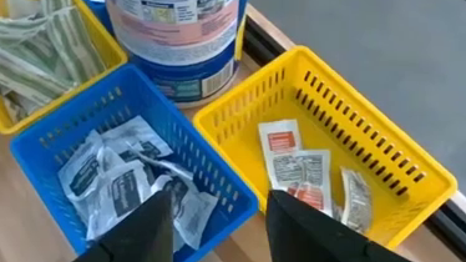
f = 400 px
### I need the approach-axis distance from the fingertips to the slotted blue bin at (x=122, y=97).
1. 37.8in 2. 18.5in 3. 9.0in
3. 9.0in

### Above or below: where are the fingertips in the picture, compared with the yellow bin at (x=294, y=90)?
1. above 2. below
2. below

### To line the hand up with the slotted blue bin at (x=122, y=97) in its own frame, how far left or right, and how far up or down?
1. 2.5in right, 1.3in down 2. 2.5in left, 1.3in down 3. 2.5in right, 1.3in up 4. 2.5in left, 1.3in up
2. 2.5in left, 1.3in down

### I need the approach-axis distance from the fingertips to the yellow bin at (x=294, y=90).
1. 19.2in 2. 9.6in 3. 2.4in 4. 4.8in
2. 9.6in

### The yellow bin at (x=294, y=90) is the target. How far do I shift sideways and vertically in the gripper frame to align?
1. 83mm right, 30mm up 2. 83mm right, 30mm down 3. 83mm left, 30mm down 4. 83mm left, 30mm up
2. 83mm right, 30mm down

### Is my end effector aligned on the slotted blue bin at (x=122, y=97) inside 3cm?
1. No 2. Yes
1. No

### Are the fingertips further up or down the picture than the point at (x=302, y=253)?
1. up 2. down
1. up

